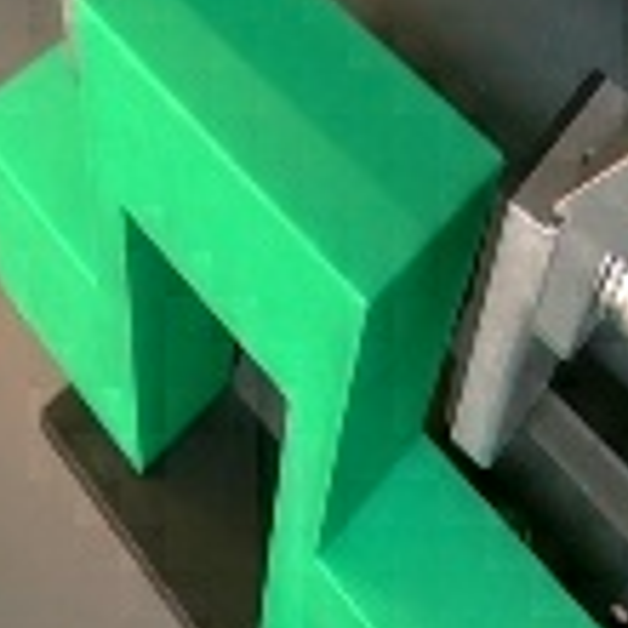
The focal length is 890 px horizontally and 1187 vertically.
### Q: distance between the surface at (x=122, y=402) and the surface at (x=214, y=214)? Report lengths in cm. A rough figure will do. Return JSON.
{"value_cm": 8}

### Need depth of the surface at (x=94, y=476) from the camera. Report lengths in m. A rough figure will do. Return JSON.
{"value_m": 0.21}

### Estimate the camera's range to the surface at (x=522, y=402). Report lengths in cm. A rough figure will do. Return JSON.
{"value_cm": 13}

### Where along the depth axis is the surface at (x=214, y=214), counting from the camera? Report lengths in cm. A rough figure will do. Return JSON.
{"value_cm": 13}

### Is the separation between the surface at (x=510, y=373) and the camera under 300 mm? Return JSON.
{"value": true}

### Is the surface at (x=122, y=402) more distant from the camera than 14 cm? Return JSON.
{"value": true}

